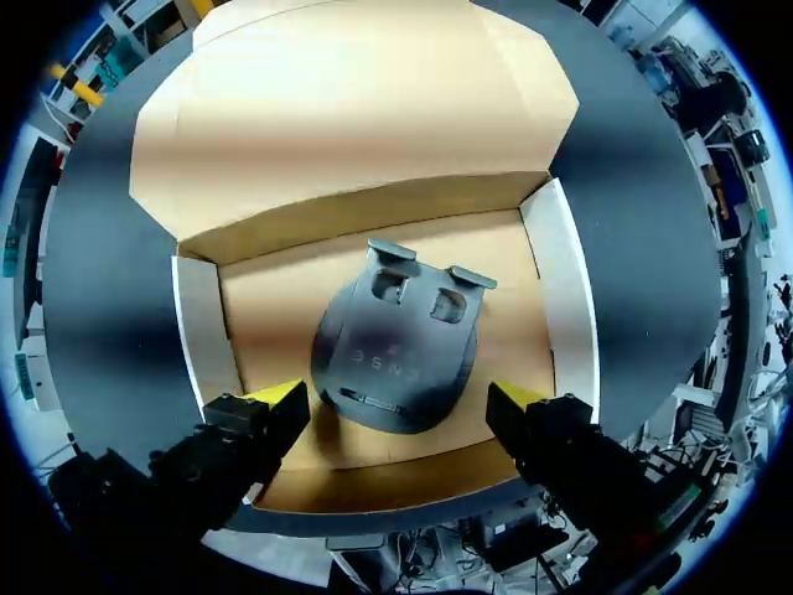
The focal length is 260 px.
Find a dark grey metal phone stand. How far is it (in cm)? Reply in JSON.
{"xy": [394, 343], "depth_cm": 11.2}
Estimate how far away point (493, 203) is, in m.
0.128
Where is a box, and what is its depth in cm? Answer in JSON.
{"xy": [317, 129], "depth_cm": 8.8}
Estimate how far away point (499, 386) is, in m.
0.093
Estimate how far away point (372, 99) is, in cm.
8.7
